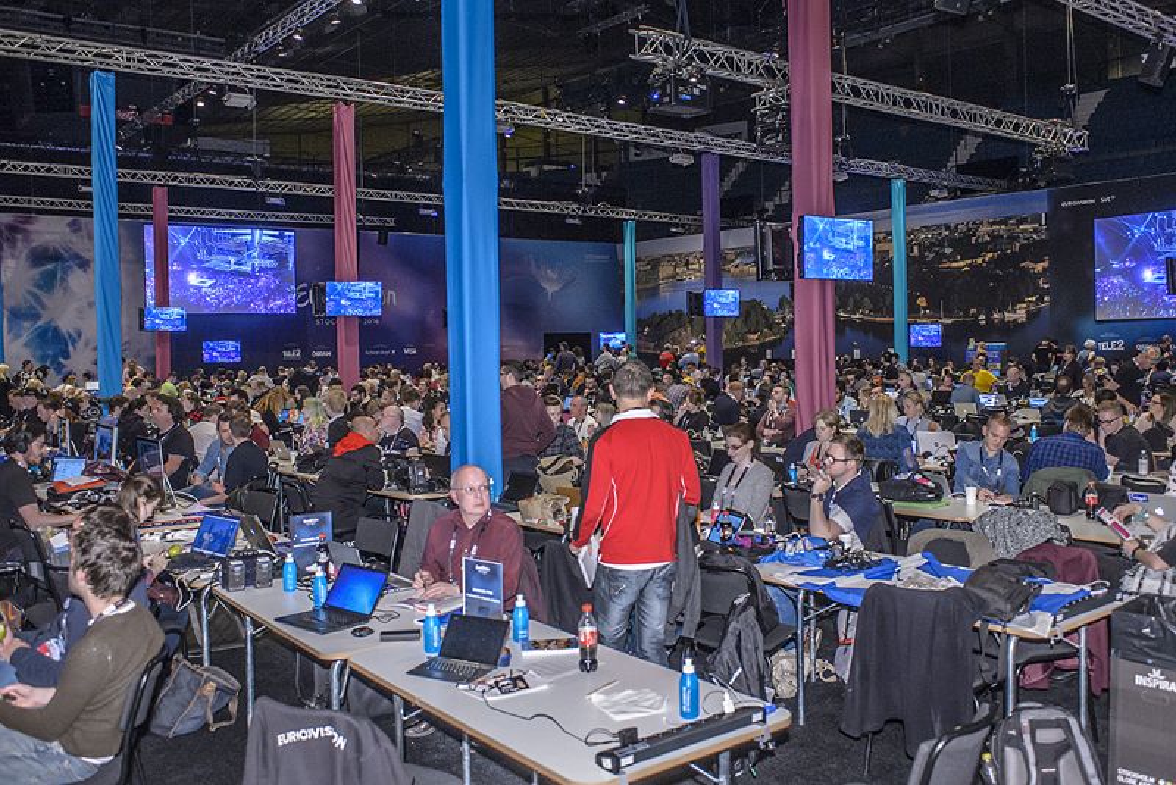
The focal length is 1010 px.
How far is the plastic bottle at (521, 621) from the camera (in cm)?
418.0
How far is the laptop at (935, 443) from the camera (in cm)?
951.6
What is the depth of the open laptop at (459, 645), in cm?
388.9
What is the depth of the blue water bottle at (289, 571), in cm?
527.7
